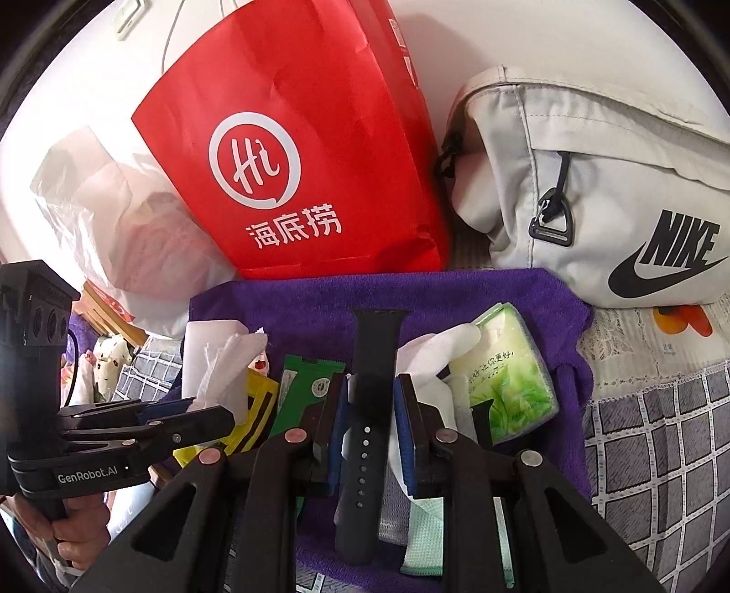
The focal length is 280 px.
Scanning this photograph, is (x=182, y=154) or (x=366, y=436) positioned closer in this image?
(x=366, y=436)

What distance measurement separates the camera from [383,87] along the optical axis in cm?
12.4

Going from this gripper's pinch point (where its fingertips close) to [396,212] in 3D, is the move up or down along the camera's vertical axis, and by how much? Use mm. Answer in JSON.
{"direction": "up", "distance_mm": 105}

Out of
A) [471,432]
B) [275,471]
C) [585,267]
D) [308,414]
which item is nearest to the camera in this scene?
[275,471]

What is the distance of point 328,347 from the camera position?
0.767ft

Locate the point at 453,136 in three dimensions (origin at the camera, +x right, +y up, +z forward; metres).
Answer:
(0.071, 0.149, 0.200)

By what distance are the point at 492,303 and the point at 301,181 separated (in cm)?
16.2

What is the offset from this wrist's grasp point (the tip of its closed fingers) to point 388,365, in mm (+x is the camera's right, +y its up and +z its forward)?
(7, 11, 2)

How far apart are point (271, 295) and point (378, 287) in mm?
120

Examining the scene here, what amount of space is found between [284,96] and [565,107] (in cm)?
17.3

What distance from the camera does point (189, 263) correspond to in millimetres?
274

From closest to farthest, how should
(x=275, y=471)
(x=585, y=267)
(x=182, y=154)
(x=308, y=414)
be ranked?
(x=275, y=471) → (x=308, y=414) → (x=585, y=267) → (x=182, y=154)

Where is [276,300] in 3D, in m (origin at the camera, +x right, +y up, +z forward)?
(-0.096, 0.010, 0.275)

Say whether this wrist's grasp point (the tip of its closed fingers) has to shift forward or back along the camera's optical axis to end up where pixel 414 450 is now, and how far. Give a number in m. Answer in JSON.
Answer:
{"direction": "back", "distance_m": 0.055}

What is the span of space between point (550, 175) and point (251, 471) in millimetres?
214

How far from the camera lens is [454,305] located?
204mm

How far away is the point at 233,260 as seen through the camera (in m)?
0.279

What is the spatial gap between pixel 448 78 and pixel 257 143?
0.598ft

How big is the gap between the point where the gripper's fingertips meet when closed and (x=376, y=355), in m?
0.016

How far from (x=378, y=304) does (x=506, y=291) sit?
0.103 metres

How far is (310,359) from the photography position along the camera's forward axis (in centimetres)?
22.6

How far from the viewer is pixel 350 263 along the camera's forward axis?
0.234 m

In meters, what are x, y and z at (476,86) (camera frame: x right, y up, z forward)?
(0.068, 0.144, 0.129)

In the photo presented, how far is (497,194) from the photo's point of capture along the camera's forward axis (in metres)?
0.175

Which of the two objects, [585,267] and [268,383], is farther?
[268,383]

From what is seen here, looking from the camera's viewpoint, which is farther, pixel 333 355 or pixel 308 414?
pixel 333 355

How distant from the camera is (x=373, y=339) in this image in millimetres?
139
